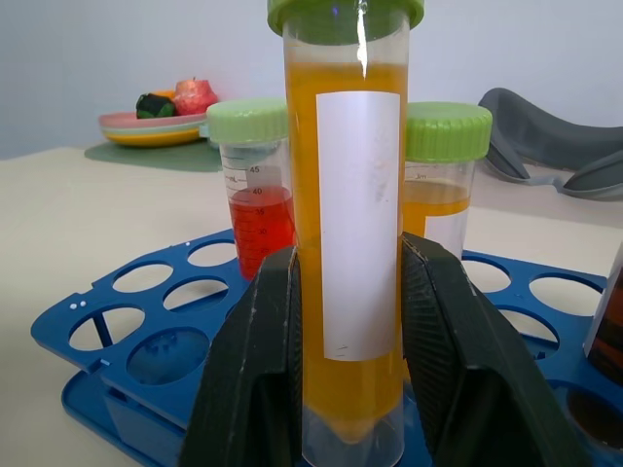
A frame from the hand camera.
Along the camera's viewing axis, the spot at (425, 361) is 7.2cm out.
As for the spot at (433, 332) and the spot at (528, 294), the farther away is the spot at (528, 294).
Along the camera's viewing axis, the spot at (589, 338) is 12.0cm out.
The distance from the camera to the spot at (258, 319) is 6.6cm.
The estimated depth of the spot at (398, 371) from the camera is 9.7cm.
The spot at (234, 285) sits 17.1cm from the camera.
